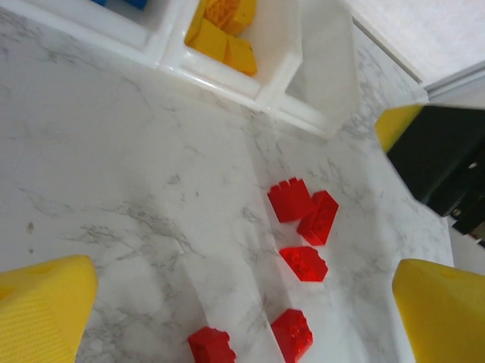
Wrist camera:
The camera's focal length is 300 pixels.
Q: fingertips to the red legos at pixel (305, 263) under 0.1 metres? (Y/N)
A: N.
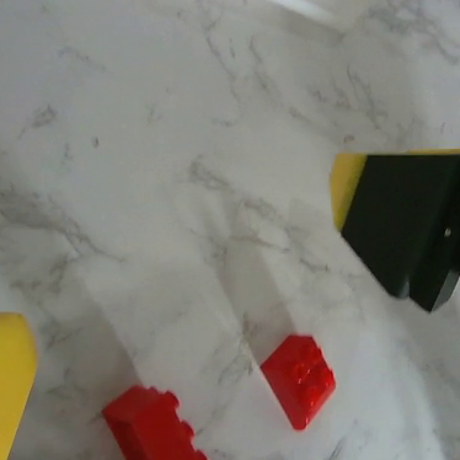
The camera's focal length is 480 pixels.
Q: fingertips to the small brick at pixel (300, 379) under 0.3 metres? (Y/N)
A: Y.
